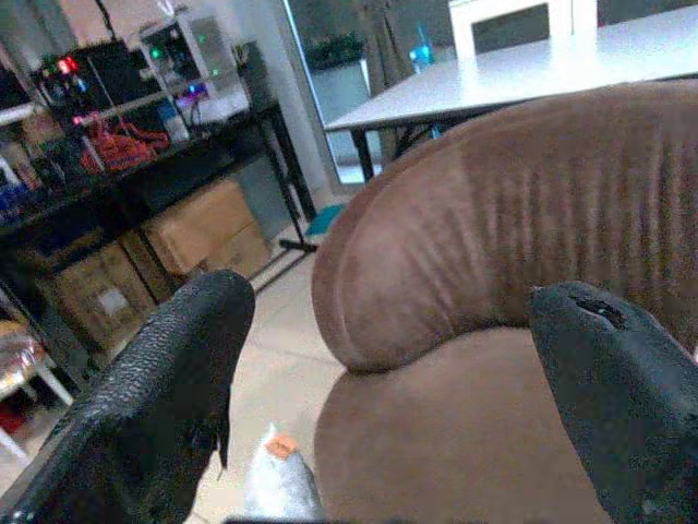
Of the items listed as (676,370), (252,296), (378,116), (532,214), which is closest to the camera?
(676,370)

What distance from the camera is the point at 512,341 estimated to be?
0.780 m

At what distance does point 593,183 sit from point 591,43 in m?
0.617

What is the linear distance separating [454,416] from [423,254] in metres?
0.269

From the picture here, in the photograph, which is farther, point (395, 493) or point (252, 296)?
point (395, 493)

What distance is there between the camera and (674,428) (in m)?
0.061

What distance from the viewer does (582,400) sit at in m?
0.080

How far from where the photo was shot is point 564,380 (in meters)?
0.087

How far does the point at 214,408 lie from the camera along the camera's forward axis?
0.255ft

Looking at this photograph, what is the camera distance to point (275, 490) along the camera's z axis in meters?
0.670

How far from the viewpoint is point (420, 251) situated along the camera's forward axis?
771mm

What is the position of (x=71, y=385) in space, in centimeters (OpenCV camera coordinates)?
(-101.6, 45.0, 160.8)

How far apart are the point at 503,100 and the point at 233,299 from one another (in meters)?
0.887

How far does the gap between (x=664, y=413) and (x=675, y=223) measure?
67.9cm

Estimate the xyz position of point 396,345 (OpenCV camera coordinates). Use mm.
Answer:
(79, 148, 789)

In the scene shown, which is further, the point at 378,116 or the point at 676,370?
the point at 378,116

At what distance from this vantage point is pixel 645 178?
24.73 inches

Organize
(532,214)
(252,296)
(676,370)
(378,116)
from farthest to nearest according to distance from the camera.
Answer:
(378,116) → (532,214) → (252,296) → (676,370)

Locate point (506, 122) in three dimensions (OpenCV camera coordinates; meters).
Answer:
(0.265, -0.237, 0.760)

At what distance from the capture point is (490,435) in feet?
1.980

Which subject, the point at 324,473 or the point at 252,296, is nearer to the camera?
the point at 252,296

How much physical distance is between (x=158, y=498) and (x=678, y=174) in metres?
0.731
